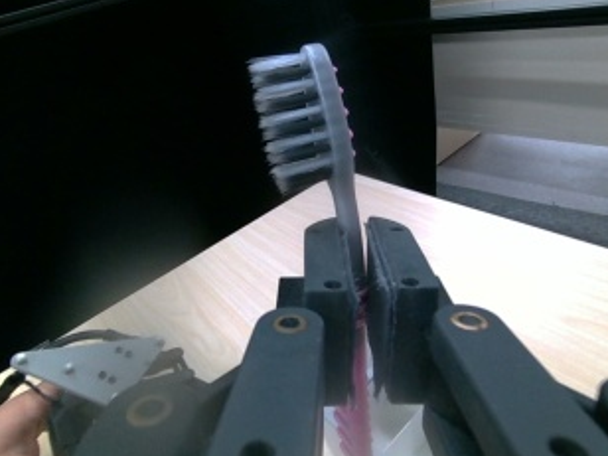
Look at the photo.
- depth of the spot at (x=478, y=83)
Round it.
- 161cm, roughly.
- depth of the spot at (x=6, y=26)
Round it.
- 104cm, roughly.
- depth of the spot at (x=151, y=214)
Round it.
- 137cm, roughly.
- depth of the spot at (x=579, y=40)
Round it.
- 128cm, roughly.
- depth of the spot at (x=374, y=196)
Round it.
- 65cm, roughly.
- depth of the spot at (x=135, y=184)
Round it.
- 132cm, roughly.
